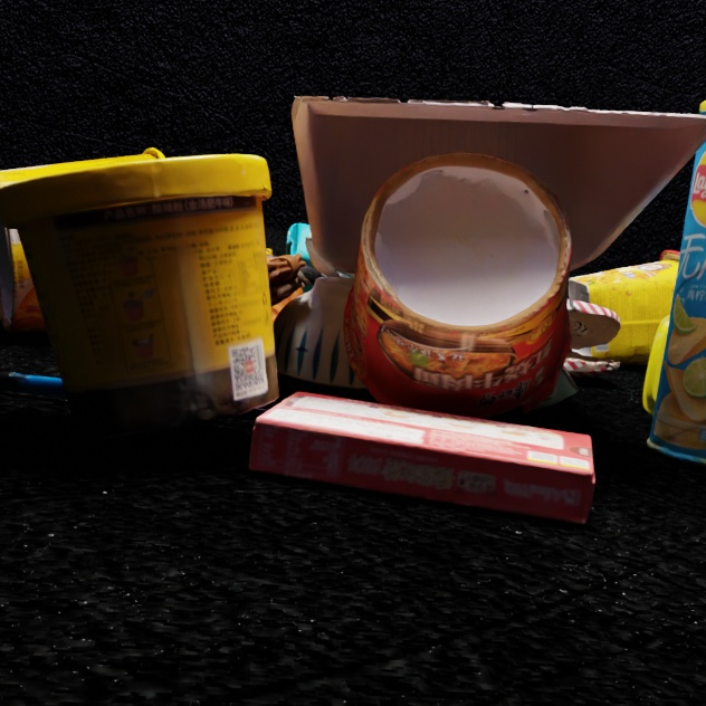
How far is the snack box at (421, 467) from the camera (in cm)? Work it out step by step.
Edges: (254, 426), (595, 482)
Actual size ≈ 16.3 cm
Size in pixels = √((595 - 254)² + (482 - 426)²) = 346 px
Focal length ≈ 1030 px
Depth = focal length · actual size / size in pixels = 1030 · 16.3 / 346 = 48.5 cm
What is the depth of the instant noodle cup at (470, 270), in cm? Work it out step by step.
Edges: (457, 153), (457, 415)
Actual size ≈ 14.6 cm
Size in pixels = 415 - 153 = 262 px
Depth = focal length · actual size / size in pixels = 1030 · 14.6 / 262 = 57.4 cm
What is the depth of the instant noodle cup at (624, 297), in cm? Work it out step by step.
Edges: (625, 266), (625, 364)
Actual size ≈ 9.5 cm
Size in pixels = 364 - 266 = 98 px
Depth = focal length · actual size / size in pixels = 1030 · 9.5 / 98 = 99.8 cm
